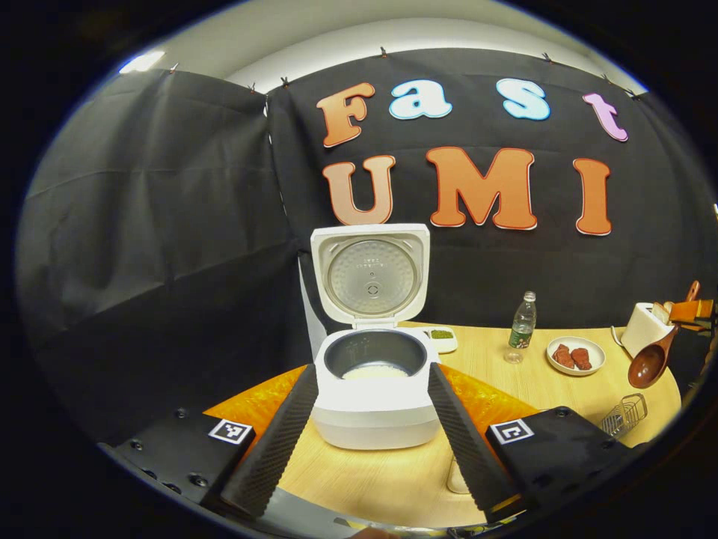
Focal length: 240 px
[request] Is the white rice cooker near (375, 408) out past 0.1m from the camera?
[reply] yes
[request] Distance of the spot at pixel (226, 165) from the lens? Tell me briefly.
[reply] I'd say 0.762m.
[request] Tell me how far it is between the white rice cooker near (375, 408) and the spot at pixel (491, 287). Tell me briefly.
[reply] About 0.643m.
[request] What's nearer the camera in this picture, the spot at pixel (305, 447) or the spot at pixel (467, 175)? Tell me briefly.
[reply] The spot at pixel (305, 447), by the look of it.
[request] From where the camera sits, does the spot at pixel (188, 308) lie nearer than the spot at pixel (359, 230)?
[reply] no
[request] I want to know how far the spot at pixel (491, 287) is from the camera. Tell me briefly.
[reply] Looks like 0.726m.
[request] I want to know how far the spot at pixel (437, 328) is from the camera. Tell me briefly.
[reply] About 0.777m.
